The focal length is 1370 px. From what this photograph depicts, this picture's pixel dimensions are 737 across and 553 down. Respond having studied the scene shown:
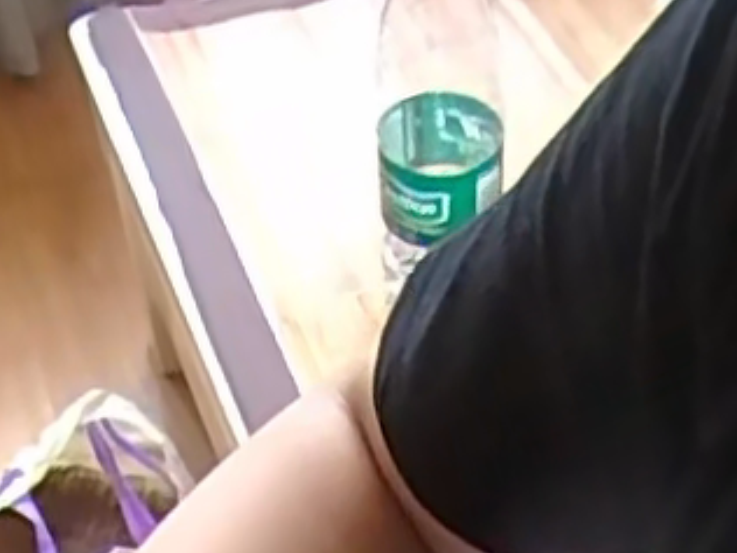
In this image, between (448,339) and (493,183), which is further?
(493,183)

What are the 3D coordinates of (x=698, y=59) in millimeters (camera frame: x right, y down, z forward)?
(73, -48, 302)

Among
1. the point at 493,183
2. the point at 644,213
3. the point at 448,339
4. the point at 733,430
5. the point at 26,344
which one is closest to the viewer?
the point at 733,430

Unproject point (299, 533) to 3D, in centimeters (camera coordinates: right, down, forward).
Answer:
(-2.2, 8.3, 44.5)

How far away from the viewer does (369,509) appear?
18.16 inches

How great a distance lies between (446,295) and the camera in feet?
1.35

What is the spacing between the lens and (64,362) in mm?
1545

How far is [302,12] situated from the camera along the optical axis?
52.39 inches

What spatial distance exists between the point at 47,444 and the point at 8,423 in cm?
28.9

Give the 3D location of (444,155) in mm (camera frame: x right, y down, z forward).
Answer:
(55, -88, 993)

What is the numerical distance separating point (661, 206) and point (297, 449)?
184 millimetres

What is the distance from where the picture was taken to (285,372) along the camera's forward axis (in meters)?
1.03

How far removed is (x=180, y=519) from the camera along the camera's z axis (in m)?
0.44

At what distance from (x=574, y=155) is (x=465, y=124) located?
0.61 meters

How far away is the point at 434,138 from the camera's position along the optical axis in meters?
0.97

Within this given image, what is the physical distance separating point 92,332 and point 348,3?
47.3 cm

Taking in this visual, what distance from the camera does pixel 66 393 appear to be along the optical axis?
154.2 centimetres

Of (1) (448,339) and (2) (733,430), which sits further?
(1) (448,339)

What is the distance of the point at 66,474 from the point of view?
124.8 centimetres

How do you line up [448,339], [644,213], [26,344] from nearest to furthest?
[644,213], [448,339], [26,344]

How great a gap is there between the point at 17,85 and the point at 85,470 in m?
0.91

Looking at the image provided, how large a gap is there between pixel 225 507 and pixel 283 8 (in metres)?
0.93

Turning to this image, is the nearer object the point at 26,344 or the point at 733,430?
the point at 733,430
